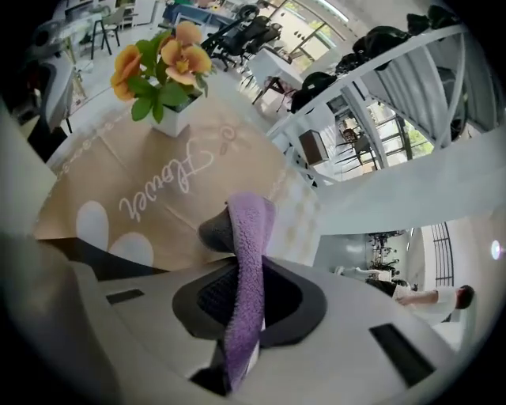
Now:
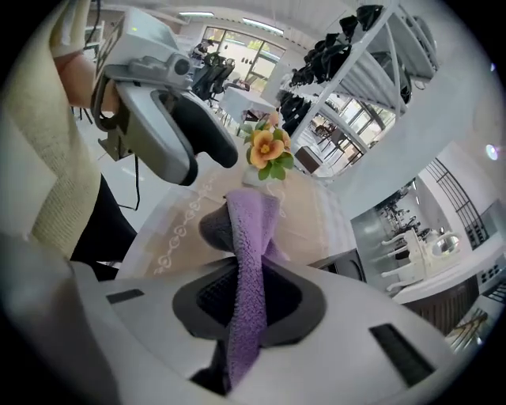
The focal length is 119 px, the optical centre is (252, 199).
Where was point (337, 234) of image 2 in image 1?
[282, 251]
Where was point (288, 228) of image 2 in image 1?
[180, 208]
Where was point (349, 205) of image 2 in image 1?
[336, 219]
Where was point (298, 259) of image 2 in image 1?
[168, 257]
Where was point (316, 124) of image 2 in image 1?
[347, 126]
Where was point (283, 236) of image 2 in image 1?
[161, 215]
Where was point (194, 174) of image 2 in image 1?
moved
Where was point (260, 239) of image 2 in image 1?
moved
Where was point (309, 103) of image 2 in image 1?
[334, 78]
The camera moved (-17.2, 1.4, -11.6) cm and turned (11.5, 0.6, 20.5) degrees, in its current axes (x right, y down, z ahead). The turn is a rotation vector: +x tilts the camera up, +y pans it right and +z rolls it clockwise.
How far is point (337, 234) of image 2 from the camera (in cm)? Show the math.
Same point in image 1: (282, 251)
Lens distortion: too large to triangulate
Estimated depth ~ 33.5 cm
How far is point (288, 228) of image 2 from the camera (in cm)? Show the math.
Same point in image 1: (180, 208)
Lens distortion: too large to triangulate
Estimated depth ~ 26.4 cm
